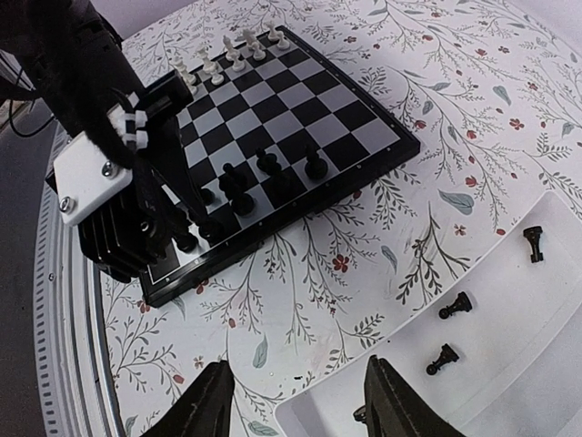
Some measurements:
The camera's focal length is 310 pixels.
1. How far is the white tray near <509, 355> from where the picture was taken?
That's 173 millimetres.
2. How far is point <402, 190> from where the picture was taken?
That's 254 millimetres.
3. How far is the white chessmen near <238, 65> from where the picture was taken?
That's 350 millimetres.
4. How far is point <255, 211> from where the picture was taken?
That's 258 millimetres.
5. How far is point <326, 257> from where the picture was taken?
That's 245 millimetres.
